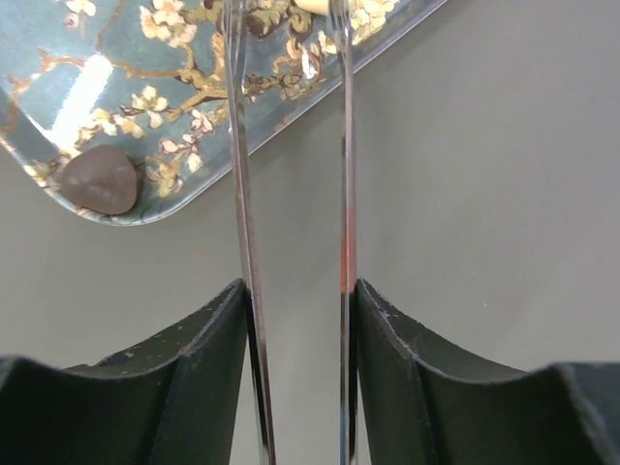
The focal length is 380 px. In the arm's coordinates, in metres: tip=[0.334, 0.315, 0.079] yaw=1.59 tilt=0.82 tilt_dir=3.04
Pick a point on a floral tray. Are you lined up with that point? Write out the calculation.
Floral tray: at (123, 73)
Going straight down, the gripper lands at: (288, 265)
Offset right in the picture ≈ -0.081 m
Offset up in the picture ≈ 0.097 m
Picture right, in the arm's axes = (cos(yaw), sin(yaw)) = (cos(1.59), sin(1.59)) = (-0.019, 1.000)
Picture up, in the arm's axes = (-sin(yaw), cos(yaw)) = (-1.000, -0.019)
Move = offset right × picture right + offset up × picture up = -0.081 × (-0.019, 1.000) + 0.097 × (-1.000, -0.019) = (-0.095, -0.083) m
New position = tip + move = (0.334, 0.315) + (-0.095, -0.083) = (0.239, 0.232) m
Length of the move = √((-0.095)² + (-0.083)²) = 0.126 m
Lined up (within 0.02 m)? 0.126 ≥ 0.02, so no
